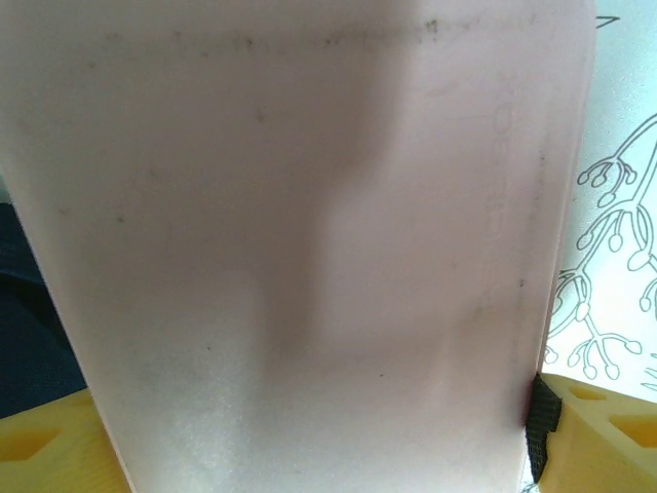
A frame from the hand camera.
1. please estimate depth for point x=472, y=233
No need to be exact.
7 cm
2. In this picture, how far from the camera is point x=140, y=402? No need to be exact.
7 cm
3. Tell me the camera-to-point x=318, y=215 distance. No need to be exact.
6 cm
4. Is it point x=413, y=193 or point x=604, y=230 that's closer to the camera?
point x=413, y=193
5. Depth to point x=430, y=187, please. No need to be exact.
6 cm
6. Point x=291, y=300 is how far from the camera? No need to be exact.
6 cm
